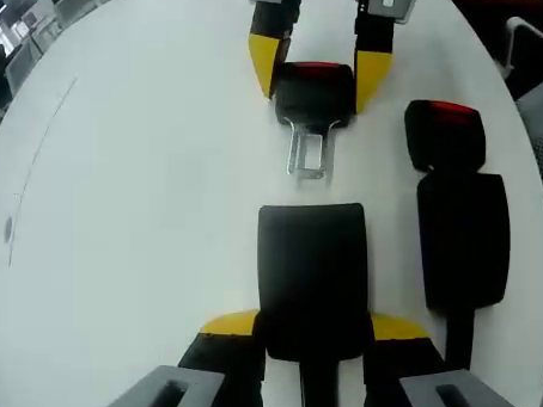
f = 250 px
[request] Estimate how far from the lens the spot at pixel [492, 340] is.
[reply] It's roughly 9.4 centimetres from the lens.
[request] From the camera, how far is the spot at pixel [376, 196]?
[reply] Looks like 13.7 centimetres.
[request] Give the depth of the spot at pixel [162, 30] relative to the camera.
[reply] The depth is 24.2 centimetres.
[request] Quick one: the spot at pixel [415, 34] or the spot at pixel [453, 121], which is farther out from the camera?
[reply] the spot at pixel [415, 34]
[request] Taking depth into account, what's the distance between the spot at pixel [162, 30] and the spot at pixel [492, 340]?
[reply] It's about 43.2 centimetres.
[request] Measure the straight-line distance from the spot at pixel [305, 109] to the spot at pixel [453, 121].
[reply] Looks like 9.1 centimetres.
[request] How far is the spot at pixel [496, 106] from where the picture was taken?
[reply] I'd estimate 14.6 centimetres.
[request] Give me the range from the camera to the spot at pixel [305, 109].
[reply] About 14.5 centimetres.
